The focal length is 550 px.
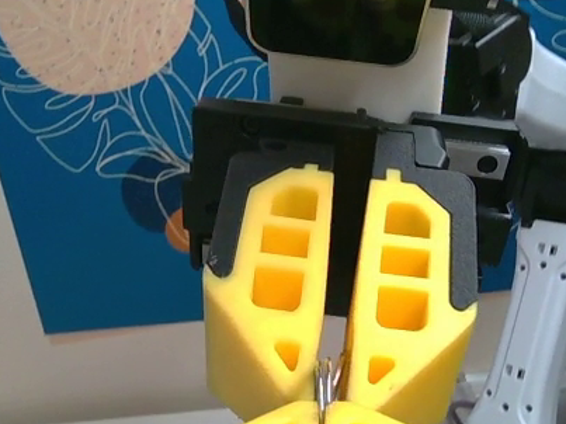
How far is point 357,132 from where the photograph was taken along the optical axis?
147mm

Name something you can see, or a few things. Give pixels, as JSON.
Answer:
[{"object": "keyring", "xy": [326, 388]}]

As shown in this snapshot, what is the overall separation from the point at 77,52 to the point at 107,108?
0.071 metres

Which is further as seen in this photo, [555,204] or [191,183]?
[555,204]

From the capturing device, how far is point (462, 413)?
67.4 centimetres

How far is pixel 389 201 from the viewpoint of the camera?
0.128 m

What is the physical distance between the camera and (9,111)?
0.695 meters

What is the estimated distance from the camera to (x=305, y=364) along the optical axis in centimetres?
10.3

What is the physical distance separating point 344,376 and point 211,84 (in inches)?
23.75

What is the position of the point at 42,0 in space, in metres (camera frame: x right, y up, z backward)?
(-0.275, 0.242, -0.652)

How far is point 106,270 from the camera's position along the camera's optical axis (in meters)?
0.753

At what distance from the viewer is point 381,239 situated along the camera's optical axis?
0.121 m

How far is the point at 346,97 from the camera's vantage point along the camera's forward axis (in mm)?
160

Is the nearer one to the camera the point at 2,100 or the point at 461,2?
the point at 461,2

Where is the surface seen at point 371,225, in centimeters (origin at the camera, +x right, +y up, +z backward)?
(2.0, -0.3, -12.3)

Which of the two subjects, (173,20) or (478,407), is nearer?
(478,407)

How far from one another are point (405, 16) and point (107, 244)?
0.673 meters
